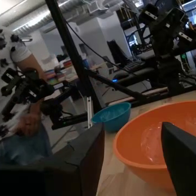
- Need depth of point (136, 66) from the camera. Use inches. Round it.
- approx. 42 inches
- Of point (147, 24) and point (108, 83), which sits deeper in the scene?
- point (108, 83)
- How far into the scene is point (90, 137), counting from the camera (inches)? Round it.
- approx. 3 inches
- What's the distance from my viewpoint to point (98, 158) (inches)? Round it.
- approx. 4 inches
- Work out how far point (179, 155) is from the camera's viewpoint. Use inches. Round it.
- approx. 3 inches
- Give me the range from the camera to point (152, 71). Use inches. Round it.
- approx. 38 inches
